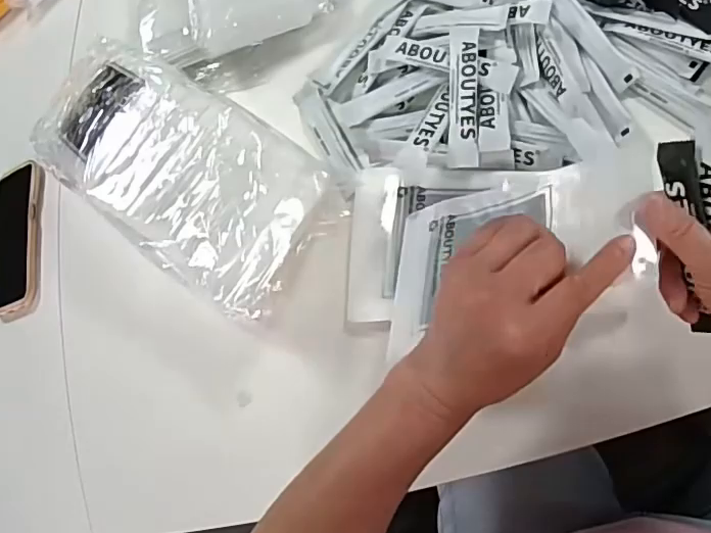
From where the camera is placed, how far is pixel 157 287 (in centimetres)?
55.0

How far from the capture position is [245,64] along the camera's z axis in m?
0.591

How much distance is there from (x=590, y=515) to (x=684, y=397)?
0.673 feet

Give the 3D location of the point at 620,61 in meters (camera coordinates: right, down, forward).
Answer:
(0.208, -0.170, 0.456)

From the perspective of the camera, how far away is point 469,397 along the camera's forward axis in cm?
32.4

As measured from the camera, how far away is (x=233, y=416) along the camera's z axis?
0.514 m

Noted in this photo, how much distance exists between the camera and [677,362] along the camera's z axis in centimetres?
39.8

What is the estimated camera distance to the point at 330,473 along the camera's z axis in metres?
0.337

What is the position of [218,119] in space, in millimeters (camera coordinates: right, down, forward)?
(-116, -116, 493)

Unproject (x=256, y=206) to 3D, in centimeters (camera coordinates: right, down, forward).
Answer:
(-7.5, -4.4, 46.5)

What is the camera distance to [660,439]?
0.547 m

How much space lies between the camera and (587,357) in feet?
1.385

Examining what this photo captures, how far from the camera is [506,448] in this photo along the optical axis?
0.438 metres

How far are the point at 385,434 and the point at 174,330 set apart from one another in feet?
0.897
